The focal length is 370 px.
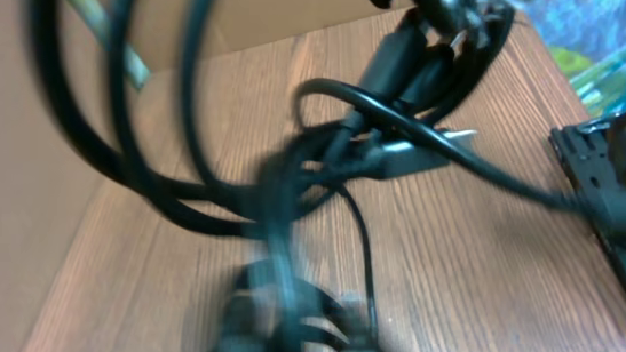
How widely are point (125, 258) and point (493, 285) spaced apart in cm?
51.0

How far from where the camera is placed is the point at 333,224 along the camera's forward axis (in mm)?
498

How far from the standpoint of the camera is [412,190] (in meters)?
0.496

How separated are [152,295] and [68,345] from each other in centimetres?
13.3

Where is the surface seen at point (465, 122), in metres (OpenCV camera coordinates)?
(0.219, -0.076, 0.542)

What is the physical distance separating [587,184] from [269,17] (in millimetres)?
645

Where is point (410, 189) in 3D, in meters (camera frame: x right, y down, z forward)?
(0.129, 0.018, 0.498)

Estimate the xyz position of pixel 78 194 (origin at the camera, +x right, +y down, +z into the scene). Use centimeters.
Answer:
(-42.0, 3.4, 65.3)

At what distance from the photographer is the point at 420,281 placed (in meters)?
0.419

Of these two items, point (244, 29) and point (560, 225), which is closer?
point (560, 225)

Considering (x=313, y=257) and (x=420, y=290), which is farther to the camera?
(x=313, y=257)

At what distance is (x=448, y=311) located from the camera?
393 millimetres

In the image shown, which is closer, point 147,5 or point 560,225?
point 560,225

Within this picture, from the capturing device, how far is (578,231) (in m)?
0.406

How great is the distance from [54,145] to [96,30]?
0.294 m

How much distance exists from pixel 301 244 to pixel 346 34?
1.561ft

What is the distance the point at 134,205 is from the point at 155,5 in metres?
0.429

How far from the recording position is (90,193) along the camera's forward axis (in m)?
0.680

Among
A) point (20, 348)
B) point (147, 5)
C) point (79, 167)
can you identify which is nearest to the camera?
point (20, 348)

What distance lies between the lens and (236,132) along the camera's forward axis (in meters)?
0.675

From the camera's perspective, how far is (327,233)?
492mm

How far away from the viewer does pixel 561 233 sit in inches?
16.12

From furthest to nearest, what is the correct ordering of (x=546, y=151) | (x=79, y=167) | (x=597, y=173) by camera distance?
(x=79, y=167), (x=546, y=151), (x=597, y=173)
